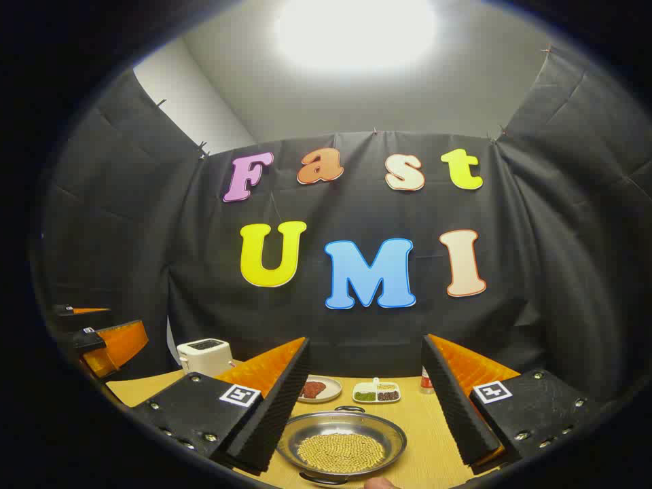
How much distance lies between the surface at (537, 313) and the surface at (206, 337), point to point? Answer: About 1.514 m apart.
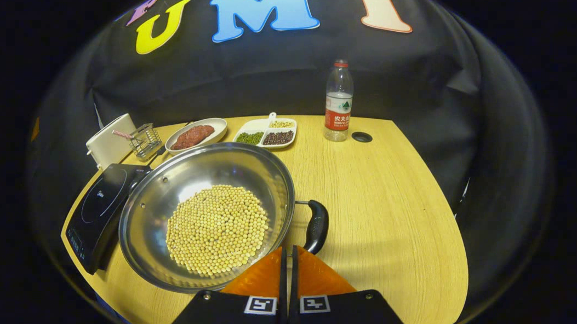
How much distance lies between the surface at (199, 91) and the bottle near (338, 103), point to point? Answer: About 0.512 m apart.
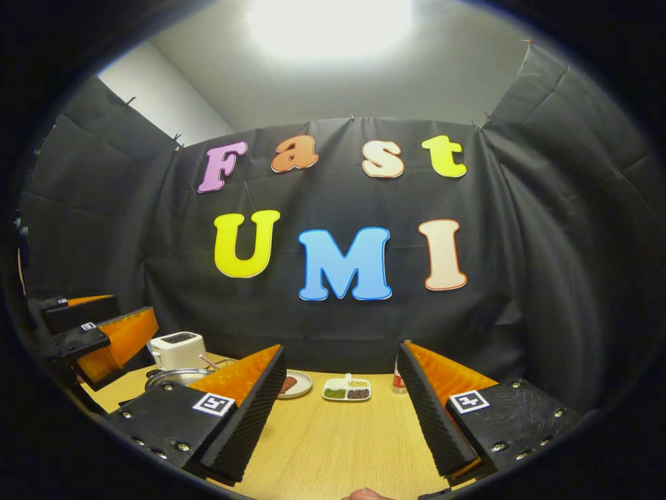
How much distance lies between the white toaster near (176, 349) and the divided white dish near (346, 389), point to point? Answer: About 0.596 m apart.
